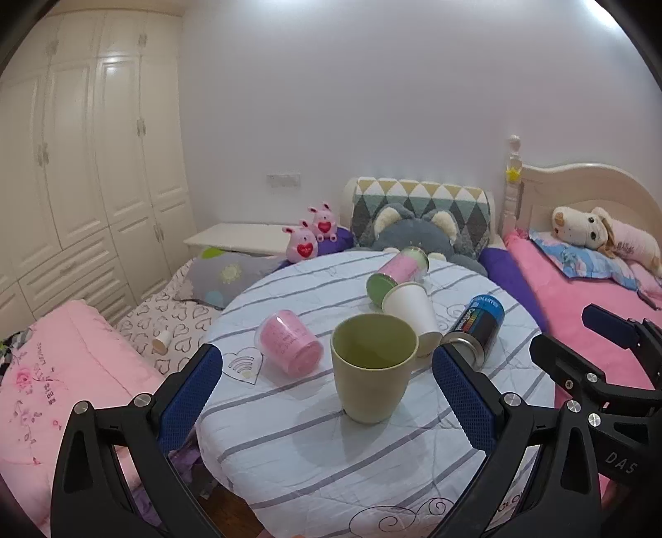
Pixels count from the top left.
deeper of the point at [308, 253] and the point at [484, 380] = point at [308, 253]
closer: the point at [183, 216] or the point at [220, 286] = point at [220, 286]
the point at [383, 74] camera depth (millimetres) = 957
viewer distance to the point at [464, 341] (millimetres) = 252
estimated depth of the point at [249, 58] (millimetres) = 1124
